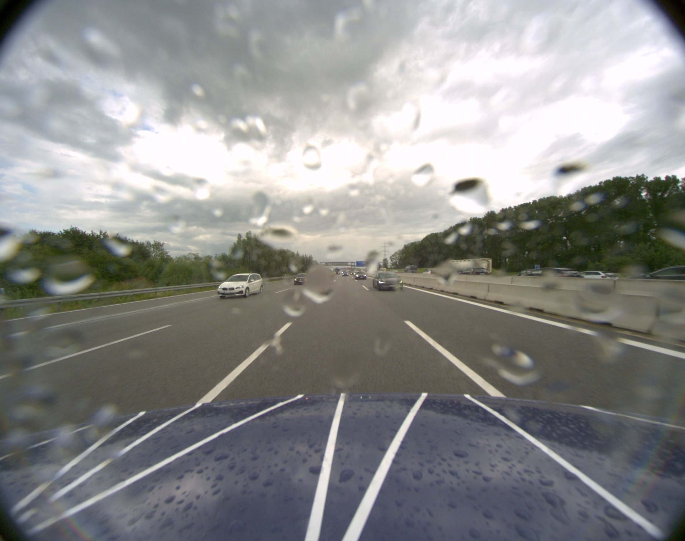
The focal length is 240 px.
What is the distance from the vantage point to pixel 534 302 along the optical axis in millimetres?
8415

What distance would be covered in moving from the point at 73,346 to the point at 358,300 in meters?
10.5

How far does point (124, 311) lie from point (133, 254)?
55637mm

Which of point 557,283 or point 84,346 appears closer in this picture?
point 84,346

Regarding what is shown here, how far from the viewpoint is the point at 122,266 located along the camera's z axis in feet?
133

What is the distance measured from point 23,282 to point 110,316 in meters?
20.1

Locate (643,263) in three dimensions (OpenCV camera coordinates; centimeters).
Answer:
(5911, -196, 4741)

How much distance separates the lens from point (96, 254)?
40511 mm

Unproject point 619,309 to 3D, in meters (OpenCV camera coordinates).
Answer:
(6.69, 0.88, 5.83)

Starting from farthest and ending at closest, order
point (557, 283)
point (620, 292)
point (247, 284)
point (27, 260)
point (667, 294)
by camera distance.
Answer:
point (27, 260) → point (247, 284) → point (557, 283) → point (620, 292) → point (667, 294)

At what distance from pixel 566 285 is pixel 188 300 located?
71.7 ft

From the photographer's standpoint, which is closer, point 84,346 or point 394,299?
point 84,346

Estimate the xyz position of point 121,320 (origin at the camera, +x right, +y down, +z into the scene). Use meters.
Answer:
(-8.54, 1.82, 9.25)

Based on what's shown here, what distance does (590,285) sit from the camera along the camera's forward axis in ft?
35.7

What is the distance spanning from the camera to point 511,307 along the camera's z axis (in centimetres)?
937

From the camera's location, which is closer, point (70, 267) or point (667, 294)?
point (667, 294)

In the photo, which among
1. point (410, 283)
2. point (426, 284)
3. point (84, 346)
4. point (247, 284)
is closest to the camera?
point (84, 346)

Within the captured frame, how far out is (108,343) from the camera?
20.5 feet

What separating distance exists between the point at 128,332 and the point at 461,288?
48.7ft

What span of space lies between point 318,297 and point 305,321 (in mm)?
7193

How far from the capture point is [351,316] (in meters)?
8.75

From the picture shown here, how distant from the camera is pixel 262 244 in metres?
47.7

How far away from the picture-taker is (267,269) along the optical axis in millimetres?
48989
